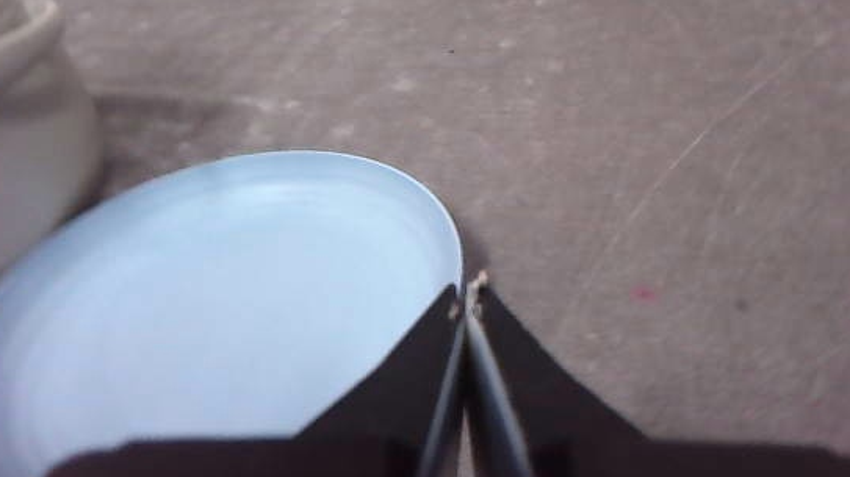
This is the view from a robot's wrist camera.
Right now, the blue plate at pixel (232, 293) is 21 cm from the gripper tips.
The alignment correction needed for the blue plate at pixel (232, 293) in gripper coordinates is 10 cm to the left and 9 cm down.
